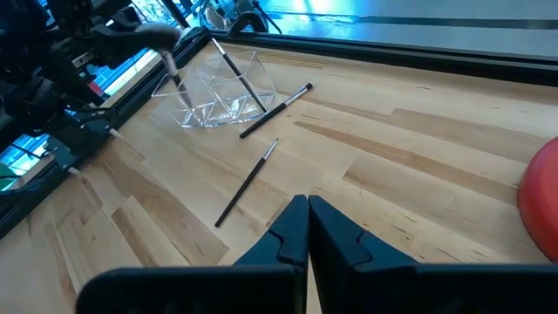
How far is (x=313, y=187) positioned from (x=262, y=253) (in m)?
0.26

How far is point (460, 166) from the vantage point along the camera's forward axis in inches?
10.59

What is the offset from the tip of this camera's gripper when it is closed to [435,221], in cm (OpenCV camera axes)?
(12.4, 3.9, 14.0)

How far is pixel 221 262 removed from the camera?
1.025 ft

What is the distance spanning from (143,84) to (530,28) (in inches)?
69.56

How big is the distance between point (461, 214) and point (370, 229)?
79 mm

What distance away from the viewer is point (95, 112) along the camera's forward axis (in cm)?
63.2

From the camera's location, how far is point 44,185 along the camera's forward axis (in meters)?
0.55

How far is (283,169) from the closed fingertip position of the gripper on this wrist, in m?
0.25

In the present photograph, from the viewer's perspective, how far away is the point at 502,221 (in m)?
0.23

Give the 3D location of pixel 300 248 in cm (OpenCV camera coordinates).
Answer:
(0.4, 2.1, 6.5)

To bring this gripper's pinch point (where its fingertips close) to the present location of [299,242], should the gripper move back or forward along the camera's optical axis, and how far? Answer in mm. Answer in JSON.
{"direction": "back", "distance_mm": 41}

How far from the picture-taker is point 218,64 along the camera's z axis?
0.60m

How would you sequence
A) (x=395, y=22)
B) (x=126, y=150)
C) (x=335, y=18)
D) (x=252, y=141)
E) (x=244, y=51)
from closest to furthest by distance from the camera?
(x=252, y=141) < (x=126, y=150) < (x=244, y=51) < (x=395, y=22) < (x=335, y=18)

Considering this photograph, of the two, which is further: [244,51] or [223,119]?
[244,51]

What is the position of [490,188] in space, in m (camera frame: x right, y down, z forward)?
(0.182, 0.028, 0.247)

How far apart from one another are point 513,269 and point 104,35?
481mm

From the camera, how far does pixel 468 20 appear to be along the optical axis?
5.246ft

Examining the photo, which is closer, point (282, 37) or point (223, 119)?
point (223, 119)

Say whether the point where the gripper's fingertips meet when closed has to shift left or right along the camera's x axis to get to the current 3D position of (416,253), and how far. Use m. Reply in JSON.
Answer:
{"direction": "right", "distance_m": 0.103}

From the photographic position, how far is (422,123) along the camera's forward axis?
1.031ft

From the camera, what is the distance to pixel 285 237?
2.76 inches

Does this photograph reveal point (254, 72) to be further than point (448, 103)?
Yes

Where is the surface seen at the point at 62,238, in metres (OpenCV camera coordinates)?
(-0.364, 0.133, 0.458)

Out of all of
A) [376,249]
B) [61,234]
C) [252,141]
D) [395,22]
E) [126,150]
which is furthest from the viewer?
[395,22]

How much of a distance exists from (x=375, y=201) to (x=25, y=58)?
0.53 metres

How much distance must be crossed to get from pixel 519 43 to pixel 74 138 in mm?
1822
